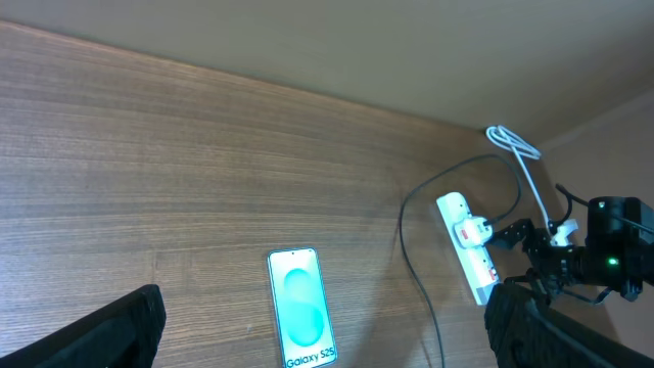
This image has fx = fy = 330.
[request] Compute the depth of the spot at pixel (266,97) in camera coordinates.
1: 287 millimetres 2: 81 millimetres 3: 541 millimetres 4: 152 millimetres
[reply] 3
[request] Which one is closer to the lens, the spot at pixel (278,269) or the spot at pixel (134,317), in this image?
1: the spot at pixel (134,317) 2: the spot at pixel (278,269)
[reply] 1
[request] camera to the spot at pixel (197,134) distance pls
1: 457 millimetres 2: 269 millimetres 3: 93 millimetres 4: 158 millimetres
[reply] 1
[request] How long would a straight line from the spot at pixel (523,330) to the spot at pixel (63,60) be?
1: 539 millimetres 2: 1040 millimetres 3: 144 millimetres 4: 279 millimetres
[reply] 1
